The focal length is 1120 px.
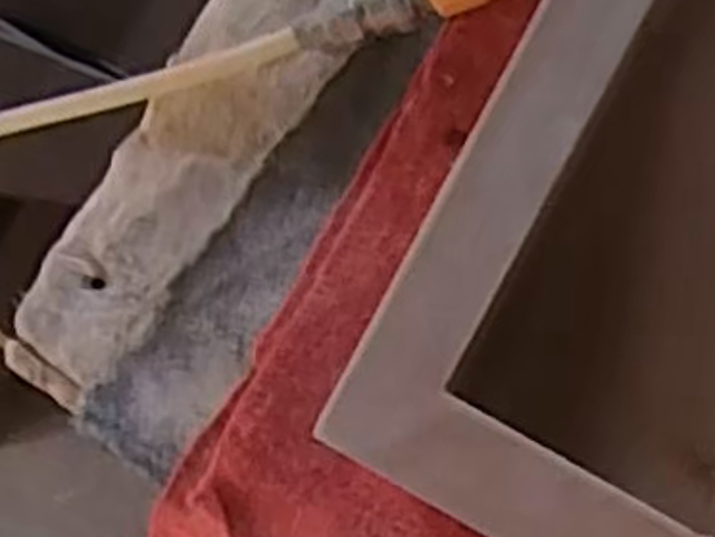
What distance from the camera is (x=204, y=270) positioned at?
1.560ft

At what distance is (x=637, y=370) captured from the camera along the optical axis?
1.328 feet

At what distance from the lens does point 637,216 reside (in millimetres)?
407

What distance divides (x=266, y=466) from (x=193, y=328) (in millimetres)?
65

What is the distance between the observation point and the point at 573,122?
307 mm

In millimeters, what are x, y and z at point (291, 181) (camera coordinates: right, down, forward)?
(-23, -34, 468)

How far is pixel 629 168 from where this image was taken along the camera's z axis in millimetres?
407

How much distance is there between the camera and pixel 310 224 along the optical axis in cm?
46.5

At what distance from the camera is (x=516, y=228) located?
310 mm

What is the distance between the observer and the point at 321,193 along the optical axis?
0.466 meters

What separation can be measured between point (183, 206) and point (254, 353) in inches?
2.76

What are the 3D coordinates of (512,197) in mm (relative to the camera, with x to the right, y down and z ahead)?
(43, -20, 310)

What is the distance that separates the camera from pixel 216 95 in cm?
49.1

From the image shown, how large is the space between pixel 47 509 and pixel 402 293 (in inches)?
43.27

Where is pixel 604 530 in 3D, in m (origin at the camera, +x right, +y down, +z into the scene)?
(0.067, 0.071, 0.296)

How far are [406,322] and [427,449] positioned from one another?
0.118ft
